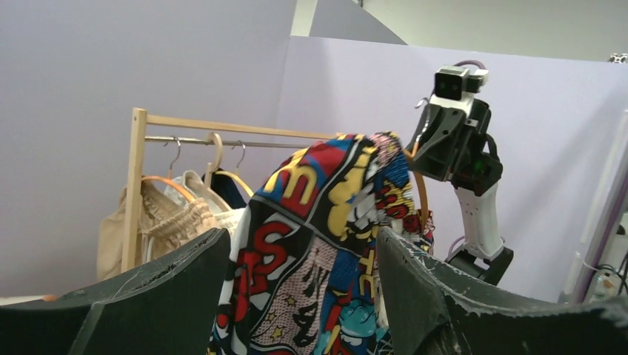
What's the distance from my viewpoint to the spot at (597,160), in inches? 31.9 inches
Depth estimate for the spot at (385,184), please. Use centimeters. 30.7 centimeters
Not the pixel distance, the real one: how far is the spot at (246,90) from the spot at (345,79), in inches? 13.5 inches
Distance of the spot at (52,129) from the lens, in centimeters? 66.0 centimeters
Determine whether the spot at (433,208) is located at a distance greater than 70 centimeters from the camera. yes
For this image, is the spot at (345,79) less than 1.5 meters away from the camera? yes
